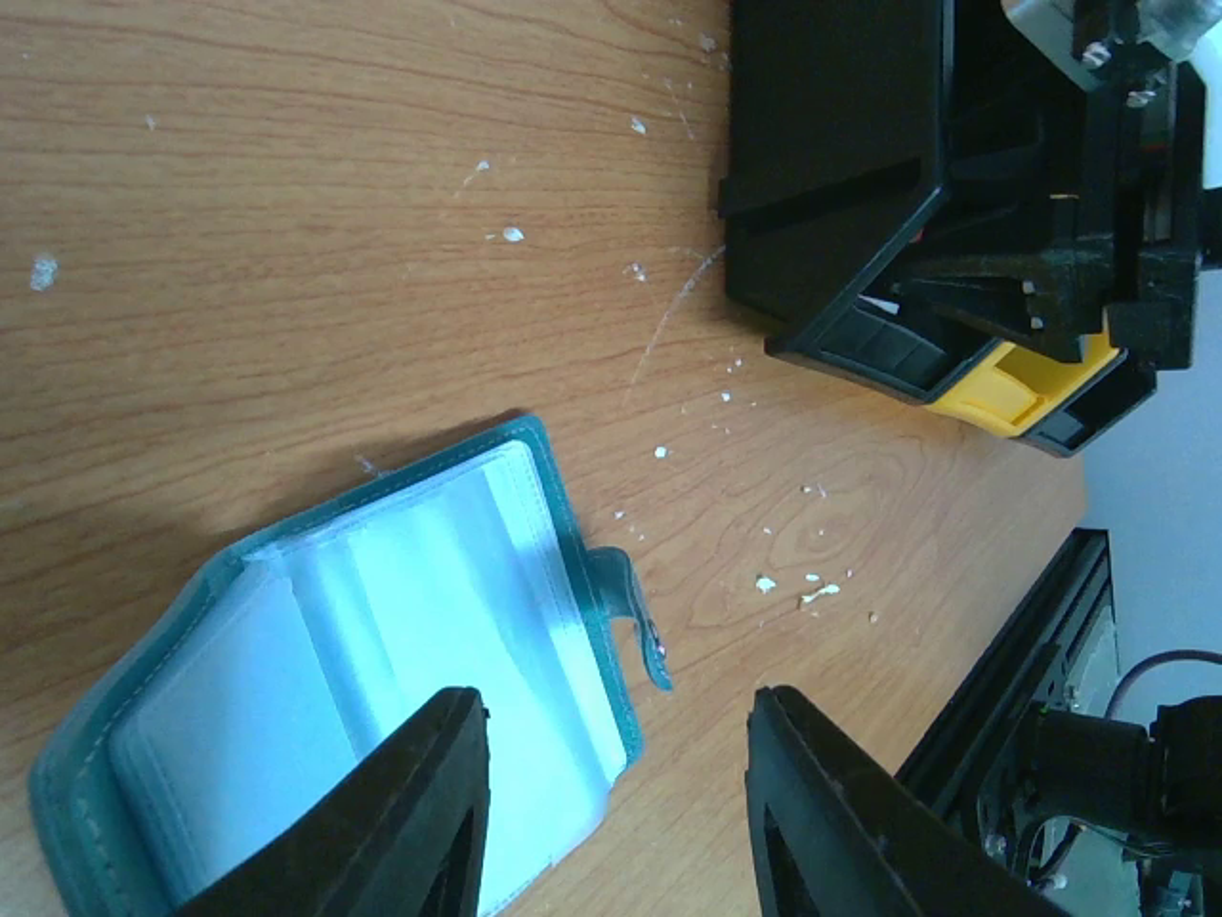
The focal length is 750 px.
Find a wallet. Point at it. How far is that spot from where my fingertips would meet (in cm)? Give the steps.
Where the fingertips would meet: at (615, 734), depth ≈ 9.5 cm
Wallet: at (447, 574), depth ≈ 15.8 cm
Forward = object depth − fingertip depth = 15.8 − 9.5 = 6.3 cm
Right of the fingertips ≈ -3.5 cm
Down from the fingertips ≈ -1.1 cm
Total distance = √(forward² + right² + down²) = √(6.3² + (-3.5)² + (-1.1)²) = 7.3 cm
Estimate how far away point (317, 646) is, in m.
0.14
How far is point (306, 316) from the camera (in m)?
0.15
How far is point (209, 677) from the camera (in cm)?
12.9
